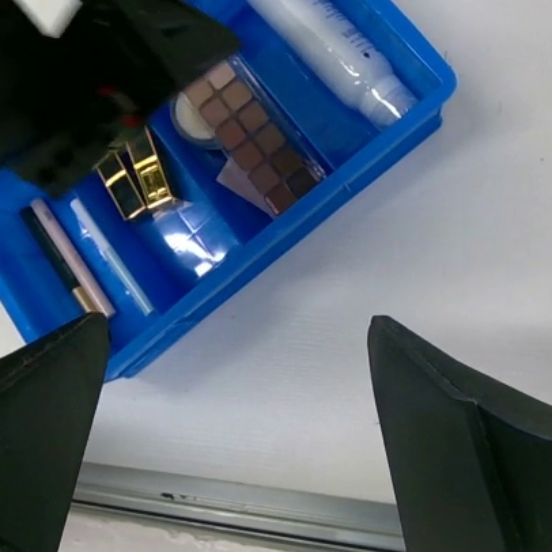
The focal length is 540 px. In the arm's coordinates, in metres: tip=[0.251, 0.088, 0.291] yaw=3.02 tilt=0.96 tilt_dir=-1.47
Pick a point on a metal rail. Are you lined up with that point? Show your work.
Metal rail: at (259, 499)
Going straight down, the gripper lands at: (359, 302)
Offset right in the picture ≈ -0.082 m
Offset up in the picture ≈ -0.159 m
Picture right, in the arm's axes = (cos(yaw), sin(yaw)) = (cos(3.02), sin(3.02)) = (-0.993, 0.121)
Picture up, in the arm's axes = (-sin(yaw), cos(yaw)) = (-0.121, -0.993)
Move = offset right × picture right + offset up × picture up = -0.082 × (-0.993, 0.121) + (-0.159) × (-0.121, -0.993) = (0.101, 0.148) m
Target = tip + move = (0.251, 0.088) + (0.101, 0.148) = (0.352, 0.236) m
Distance to move = √(0.101² + 0.148²) = 0.179 m
Lined up (within 0.02 m)? 0.179 ≥ 0.02, so no
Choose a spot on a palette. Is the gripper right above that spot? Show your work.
Palette: at (253, 139)
Going straight down, the gripper lands at: (359, 302)
Offset right in the picture ≈ -0.073 m
Offset up in the picture ≈ 0.123 m
Picture right, in the arm's axes = (cos(yaw), sin(yaw)) = (cos(3.02), sin(3.02)) = (-0.993, 0.121)
Picture up, in the arm's axes = (-sin(yaw), cos(yaw)) = (-0.121, -0.993)
Move = offset right × picture right + offset up × picture up = -0.073 × (-0.993, 0.121) + 0.123 × (-0.121, -0.993) = (0.058, -0.131) m
Target = tip + move = (0.251, 0.088) + (0.058, -0.131) = (0.309, -0.043) m
Distance to move = √(0.058² + (-0.131)²) = 0.143 m
Lined up (within 0.02 m)? 0.143 ≥ 0.02, so no
